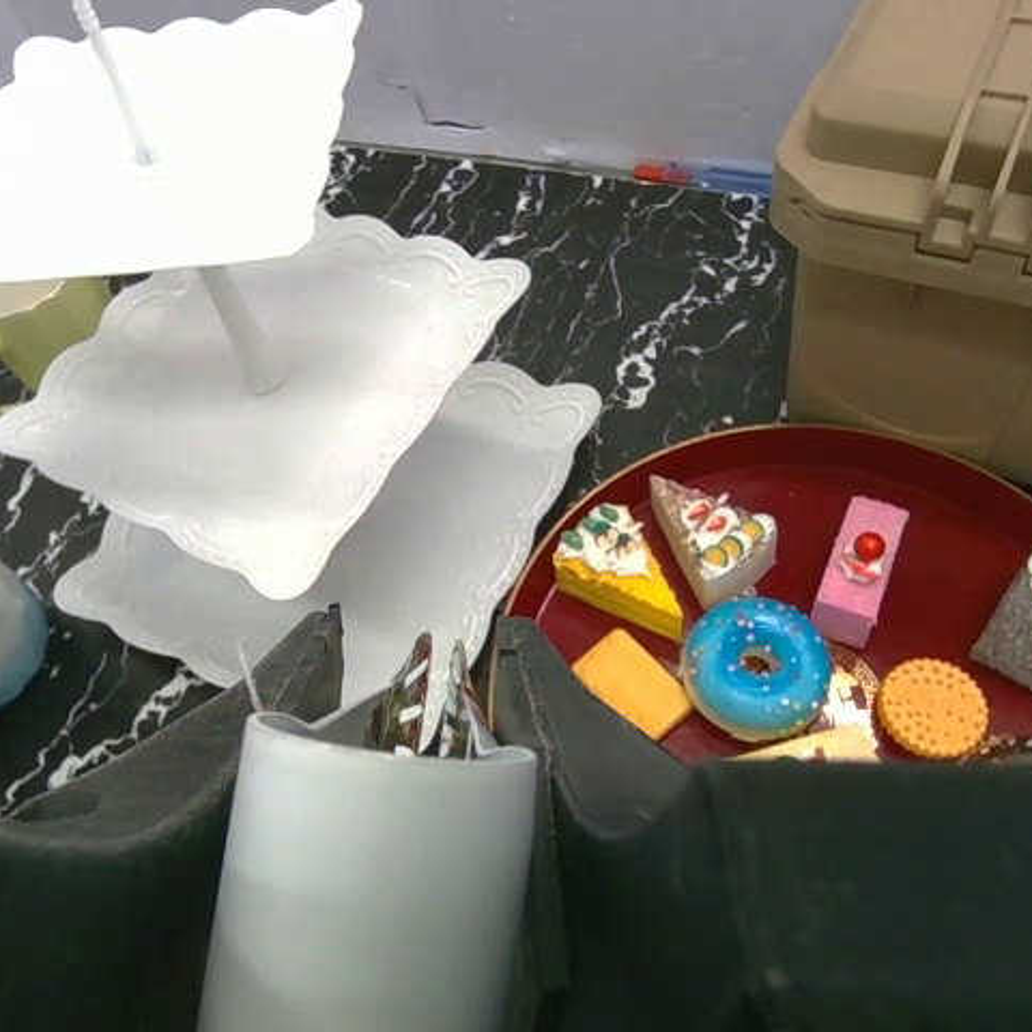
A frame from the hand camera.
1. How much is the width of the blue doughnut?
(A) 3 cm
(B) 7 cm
(B) 7 cm
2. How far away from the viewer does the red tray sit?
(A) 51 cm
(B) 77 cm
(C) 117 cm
(A) 51 cm
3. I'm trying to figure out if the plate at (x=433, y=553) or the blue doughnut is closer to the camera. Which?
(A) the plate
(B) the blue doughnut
(B) the blue doughnut
